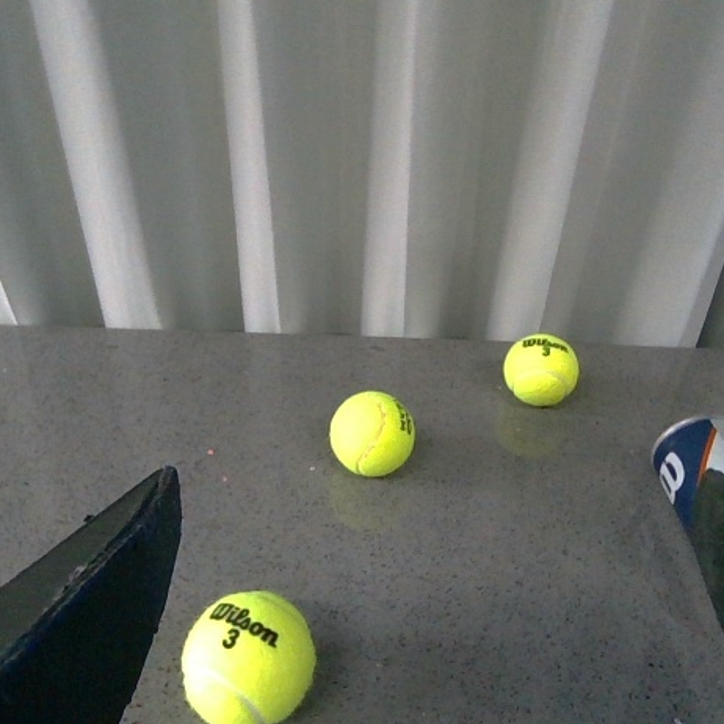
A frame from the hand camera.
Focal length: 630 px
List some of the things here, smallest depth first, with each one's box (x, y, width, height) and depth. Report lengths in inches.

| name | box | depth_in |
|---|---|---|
| yellow tennis ball | [329, 390, 86, 86] | 18.6 |
| yellow tennis ball | [503, 334, 77, 72] | 22.6 |

